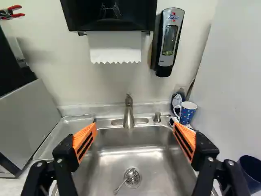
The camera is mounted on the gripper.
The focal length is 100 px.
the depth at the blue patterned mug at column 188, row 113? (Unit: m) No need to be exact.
0.59

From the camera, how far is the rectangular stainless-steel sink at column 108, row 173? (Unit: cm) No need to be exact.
60

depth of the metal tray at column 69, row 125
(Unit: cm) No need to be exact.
67

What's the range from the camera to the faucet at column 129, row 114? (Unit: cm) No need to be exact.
44

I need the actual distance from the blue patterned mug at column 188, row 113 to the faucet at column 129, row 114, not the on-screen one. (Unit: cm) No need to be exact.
38

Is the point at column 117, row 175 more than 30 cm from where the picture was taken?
yes

